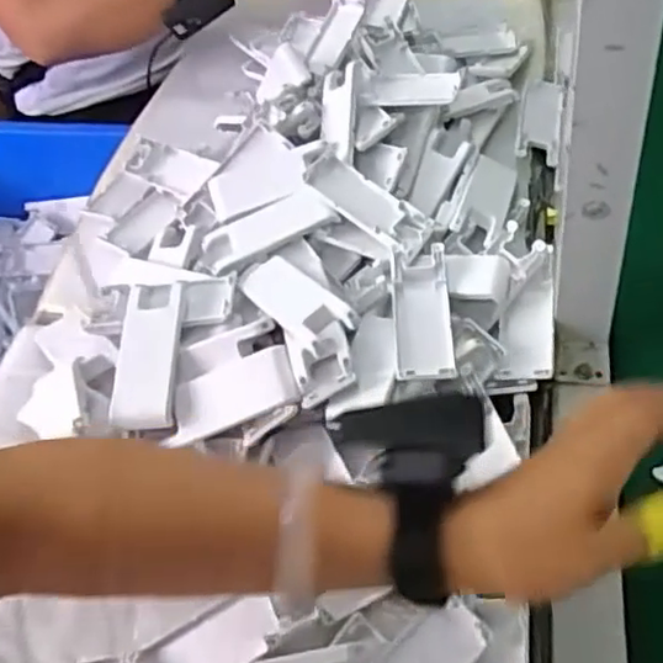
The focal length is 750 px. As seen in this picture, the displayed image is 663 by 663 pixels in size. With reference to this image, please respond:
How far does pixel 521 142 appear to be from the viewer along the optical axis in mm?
636

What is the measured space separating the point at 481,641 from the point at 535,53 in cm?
52.2

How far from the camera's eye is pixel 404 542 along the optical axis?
0.34m

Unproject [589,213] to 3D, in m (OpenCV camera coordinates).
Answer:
(0.153, -0.070, 0.428)

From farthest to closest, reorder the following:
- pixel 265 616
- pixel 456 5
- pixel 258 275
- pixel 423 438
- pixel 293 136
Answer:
pixel 456 5 → pixel 293 136 → pixel 258 275 → pixel 265 616 → pixel 423 438

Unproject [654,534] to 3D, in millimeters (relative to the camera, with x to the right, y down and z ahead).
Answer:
(144, 88, 341)

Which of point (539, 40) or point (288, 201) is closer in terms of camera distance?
point (288, 201)

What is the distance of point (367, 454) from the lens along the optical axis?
35.6 cm

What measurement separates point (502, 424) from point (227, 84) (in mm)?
457

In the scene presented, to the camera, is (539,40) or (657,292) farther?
(539,40)

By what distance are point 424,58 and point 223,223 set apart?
253 mm

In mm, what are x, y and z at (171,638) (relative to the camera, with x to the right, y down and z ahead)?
(-86, 166, 476)

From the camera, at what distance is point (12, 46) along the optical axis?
0.81 metres

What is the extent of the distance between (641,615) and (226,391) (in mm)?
283

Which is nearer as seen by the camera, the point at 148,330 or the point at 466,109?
the point at 148,330

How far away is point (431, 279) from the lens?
528 mm

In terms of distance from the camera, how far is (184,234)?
0.64 meters

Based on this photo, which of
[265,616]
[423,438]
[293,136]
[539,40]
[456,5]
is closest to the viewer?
[423,438]

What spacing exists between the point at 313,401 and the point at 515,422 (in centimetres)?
13.3

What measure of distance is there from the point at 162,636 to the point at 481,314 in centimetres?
27.6

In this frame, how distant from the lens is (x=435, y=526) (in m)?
0.34

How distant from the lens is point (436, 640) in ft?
1.46

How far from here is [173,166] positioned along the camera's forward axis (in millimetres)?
668
